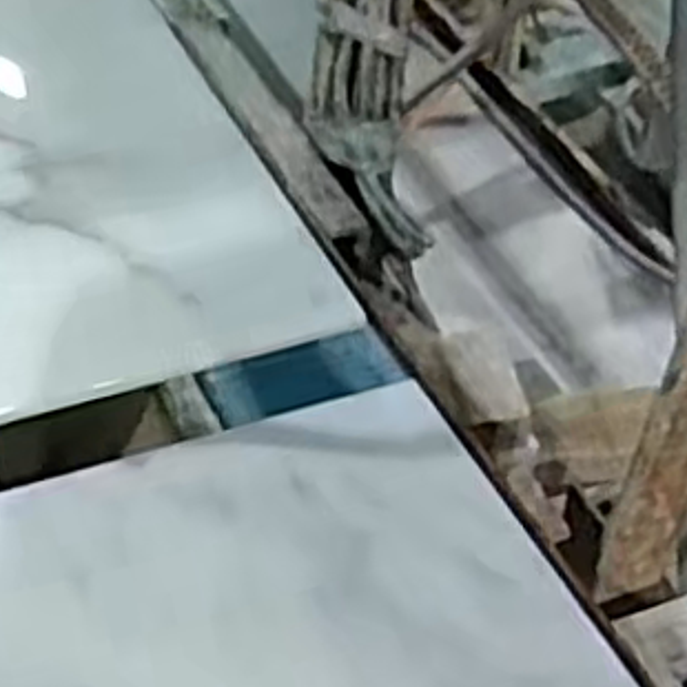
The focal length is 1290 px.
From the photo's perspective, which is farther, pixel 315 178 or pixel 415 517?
pixel 315 178

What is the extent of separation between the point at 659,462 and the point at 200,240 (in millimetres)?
315

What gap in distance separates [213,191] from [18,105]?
0.548 ft

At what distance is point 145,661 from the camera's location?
60.5 cm

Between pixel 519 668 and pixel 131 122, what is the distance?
1.578 ft

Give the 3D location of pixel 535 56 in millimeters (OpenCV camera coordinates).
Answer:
(278, -422, 1972)

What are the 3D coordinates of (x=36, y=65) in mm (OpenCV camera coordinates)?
(-226, -205, 940)

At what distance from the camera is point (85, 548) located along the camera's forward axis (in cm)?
64.9

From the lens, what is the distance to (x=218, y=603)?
2.083ft

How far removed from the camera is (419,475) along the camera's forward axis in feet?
2.286

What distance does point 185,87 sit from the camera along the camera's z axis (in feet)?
3.076

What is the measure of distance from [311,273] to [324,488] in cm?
17.0

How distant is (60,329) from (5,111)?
21.6 centimetres

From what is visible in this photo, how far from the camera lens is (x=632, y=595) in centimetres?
77.1

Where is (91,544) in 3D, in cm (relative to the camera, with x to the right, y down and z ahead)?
(-12.9, 10.3, 65.1)

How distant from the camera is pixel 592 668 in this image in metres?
0.615

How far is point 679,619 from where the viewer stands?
71.7 centimetres

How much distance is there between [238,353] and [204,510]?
12.3 cm

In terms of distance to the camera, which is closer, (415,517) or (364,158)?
(415,517)

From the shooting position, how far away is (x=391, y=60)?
913 millimetres
